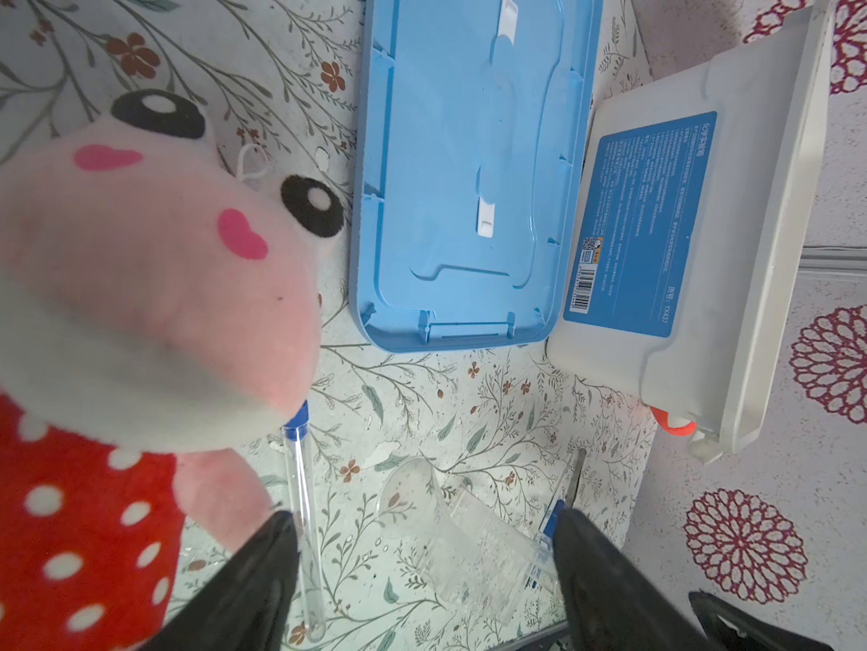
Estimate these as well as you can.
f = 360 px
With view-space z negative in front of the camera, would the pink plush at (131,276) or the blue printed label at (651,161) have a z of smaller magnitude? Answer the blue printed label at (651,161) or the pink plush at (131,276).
The pink plush
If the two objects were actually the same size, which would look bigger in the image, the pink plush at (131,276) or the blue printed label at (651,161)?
The pink plush
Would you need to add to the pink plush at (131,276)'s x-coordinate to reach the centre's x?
Yes
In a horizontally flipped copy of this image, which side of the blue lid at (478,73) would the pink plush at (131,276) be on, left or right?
Right
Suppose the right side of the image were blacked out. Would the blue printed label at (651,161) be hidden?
Yes
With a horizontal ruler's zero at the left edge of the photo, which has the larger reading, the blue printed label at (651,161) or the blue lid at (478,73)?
The blue printed label
